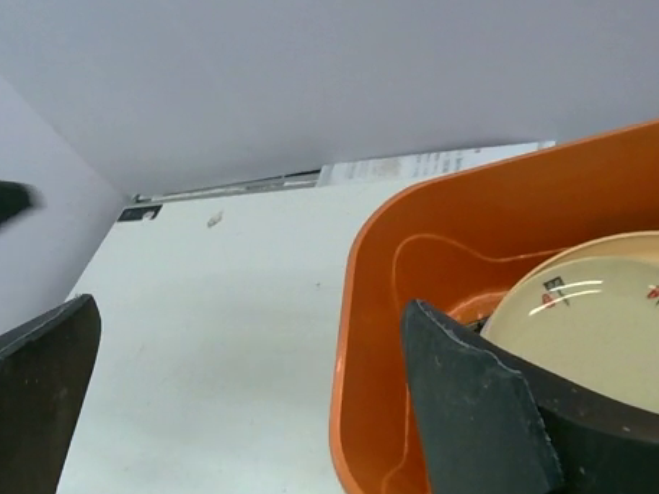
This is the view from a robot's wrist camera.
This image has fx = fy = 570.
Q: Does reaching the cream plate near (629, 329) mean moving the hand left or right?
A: right
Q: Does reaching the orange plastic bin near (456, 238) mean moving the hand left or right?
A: right
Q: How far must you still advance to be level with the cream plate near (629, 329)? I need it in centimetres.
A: 11.8
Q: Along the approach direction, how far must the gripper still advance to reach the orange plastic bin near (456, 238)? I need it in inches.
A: 9.2
